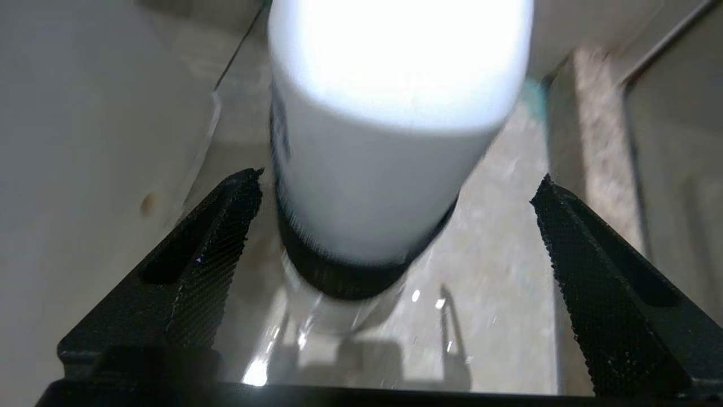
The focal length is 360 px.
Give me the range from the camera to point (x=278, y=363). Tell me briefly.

The camera is 224 mm from point (x=278, y=363).

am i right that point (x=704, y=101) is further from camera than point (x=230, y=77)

Nope.

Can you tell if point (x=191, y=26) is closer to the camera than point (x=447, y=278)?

Nope.

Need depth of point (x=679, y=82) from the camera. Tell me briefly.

About 269 mm from the camera.

